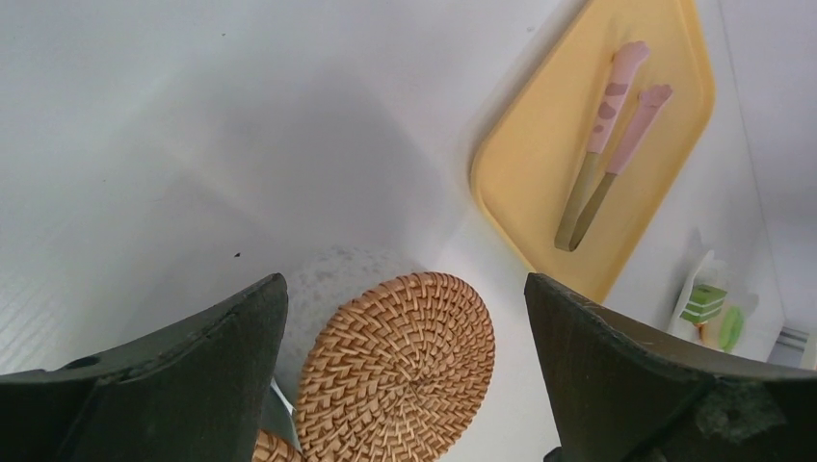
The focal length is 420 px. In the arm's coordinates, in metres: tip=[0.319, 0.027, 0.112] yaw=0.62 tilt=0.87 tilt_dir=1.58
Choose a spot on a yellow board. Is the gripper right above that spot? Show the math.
Yellow board: pixel (532, 149)
Where the gripper would land: (328, 244)
Error right in the picture ~ 0.185 m
Error up in the picture ~ 0.045 m
Picture right, in the arm's axes = (cos(yaw), sin(yaw)) = (cos(0.62), sin(0.62)) = (0.814, 0.581)
Picture up, in the arm's axes = (-sin(yaw), cos(yaw)) = (-0.581, 0.814)
Move = error right * picture right + error up * picture up = 0.185 * (0.814, 0.581) + 0.045 * (-0.581, 0.814) = (0.124, 0.144) m
Goal = tip + move = (0.319, 0.027) + (0.124, 0.144) = (0.443, 0.171) m
Length of the move = sqrt(0.124**2 + 0.144**2) = 0.190 m
Lined up (within 0.02 m)? 0.190 >= 0.02, so no
